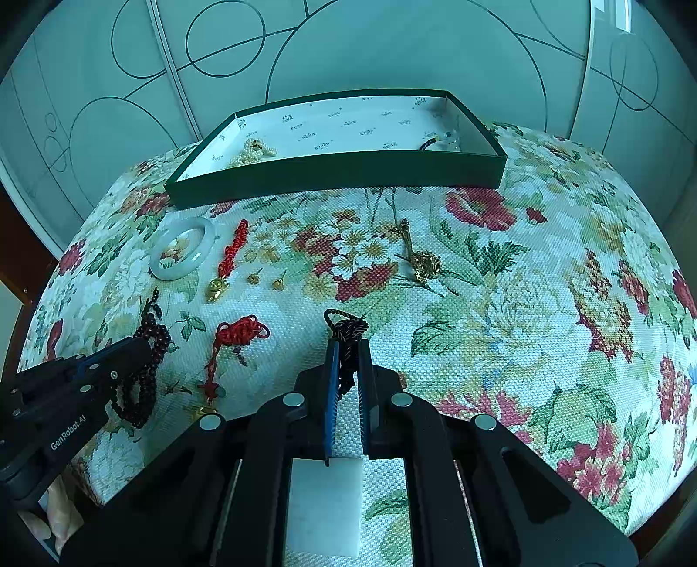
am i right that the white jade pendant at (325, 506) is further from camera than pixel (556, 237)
No.

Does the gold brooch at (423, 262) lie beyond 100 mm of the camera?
Yes.

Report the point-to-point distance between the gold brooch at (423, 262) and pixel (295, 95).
377 mm.

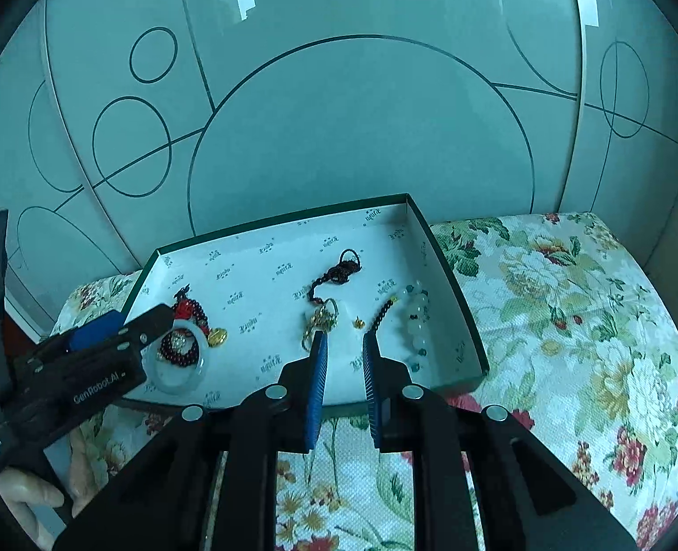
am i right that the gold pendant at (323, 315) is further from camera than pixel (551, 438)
Yes.

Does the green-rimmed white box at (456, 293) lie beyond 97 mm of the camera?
Yes.

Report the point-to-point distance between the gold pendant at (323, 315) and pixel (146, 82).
335 mm.

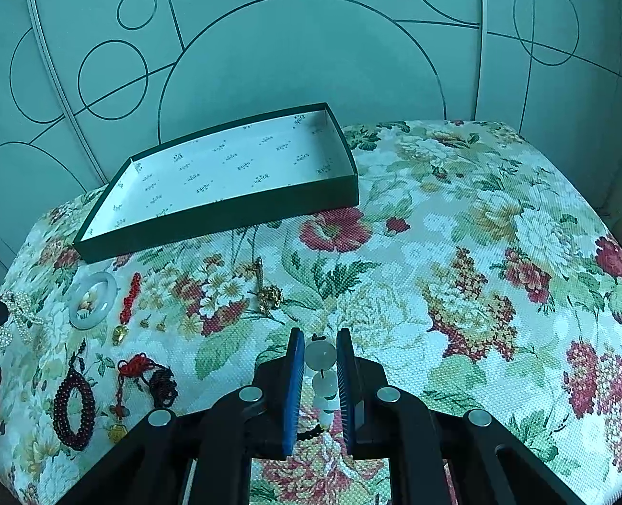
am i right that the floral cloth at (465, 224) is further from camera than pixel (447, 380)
Yes.

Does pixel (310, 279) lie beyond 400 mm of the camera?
No.

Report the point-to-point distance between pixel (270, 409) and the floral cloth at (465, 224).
237 mm.

